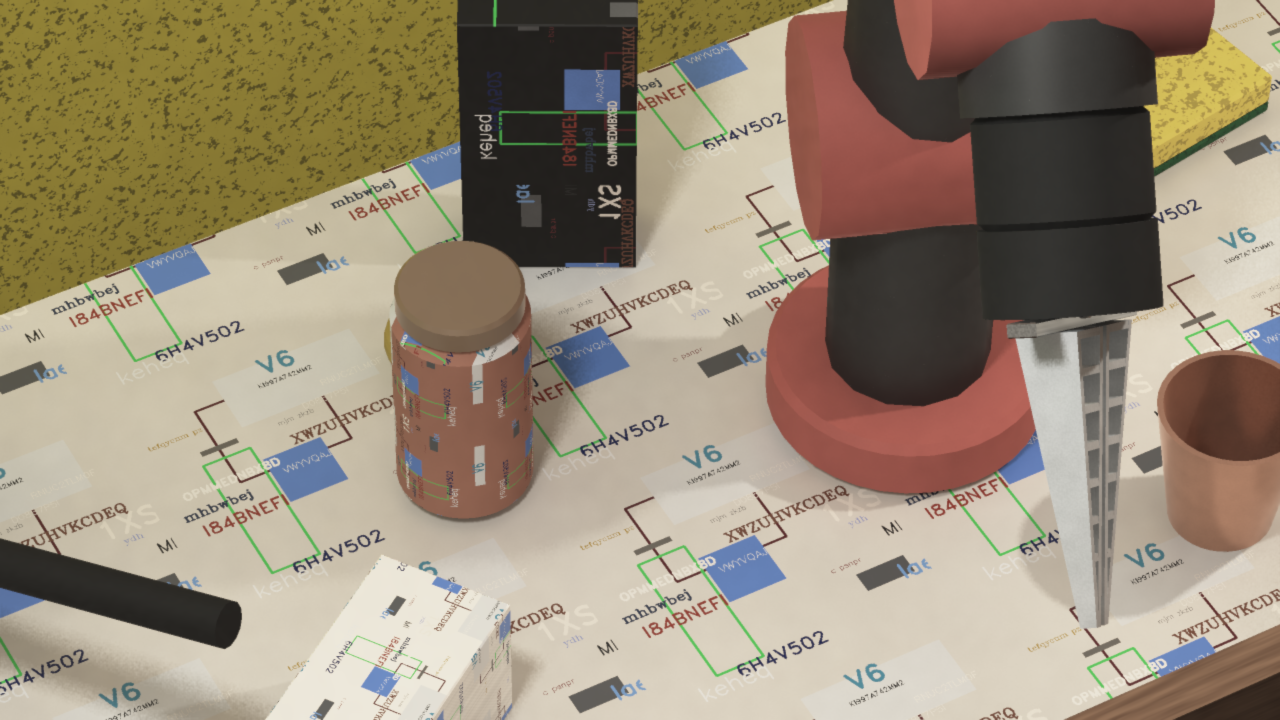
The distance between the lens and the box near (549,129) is 2.41 m.
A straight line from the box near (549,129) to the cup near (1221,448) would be 0.36 m long.
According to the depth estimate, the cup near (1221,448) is 2.38 m from the camera.
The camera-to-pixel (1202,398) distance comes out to 2.36 m.
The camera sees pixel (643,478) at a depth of 2.39 m.
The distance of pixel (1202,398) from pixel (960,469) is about 0.12 m.
